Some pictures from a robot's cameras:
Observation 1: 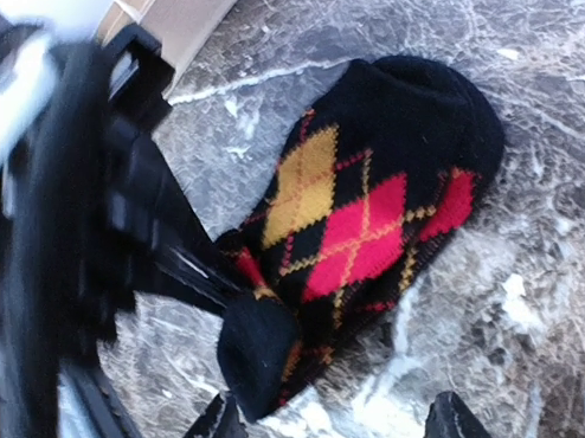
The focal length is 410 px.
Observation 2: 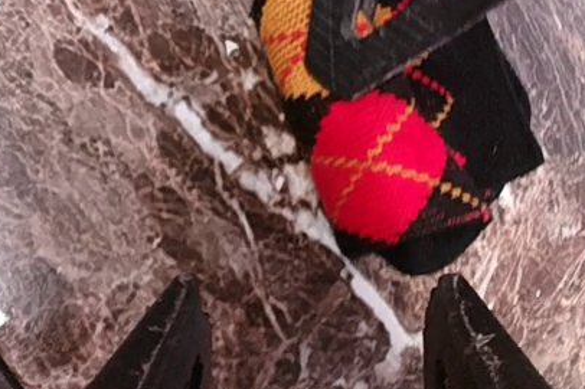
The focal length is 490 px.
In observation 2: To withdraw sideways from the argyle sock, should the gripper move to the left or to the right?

left

